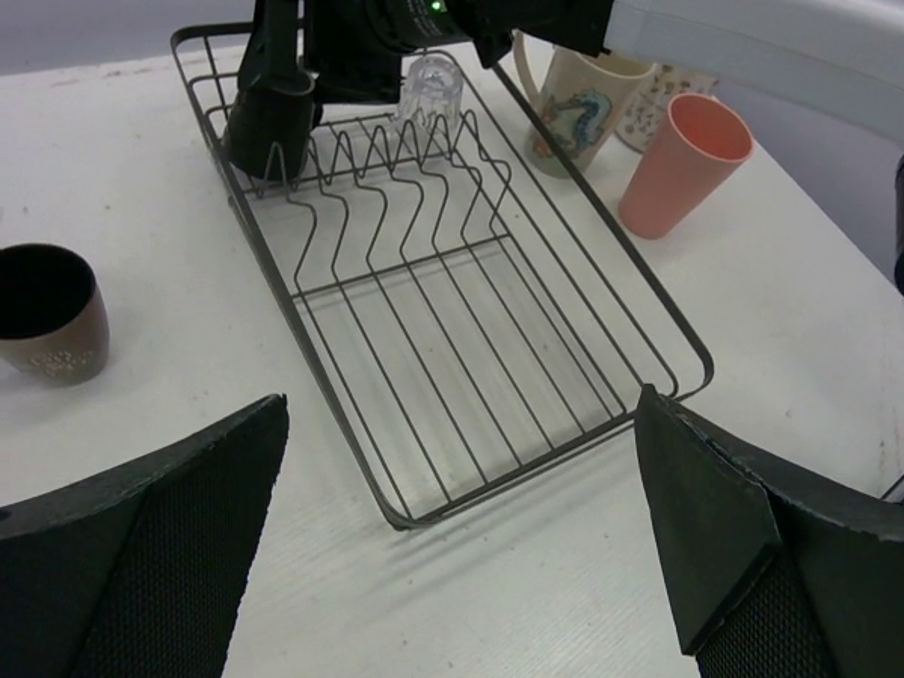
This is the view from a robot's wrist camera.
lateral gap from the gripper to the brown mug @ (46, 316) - left: 0.286 meters
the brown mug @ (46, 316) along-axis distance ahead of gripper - 0.187 meters
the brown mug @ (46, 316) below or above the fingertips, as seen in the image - above
